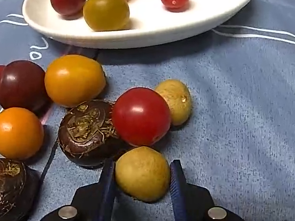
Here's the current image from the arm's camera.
**Question:** Grasp planning: width of the red tomato at (x=139, y=115)?
**Answer:** Around 0.030 meters across.

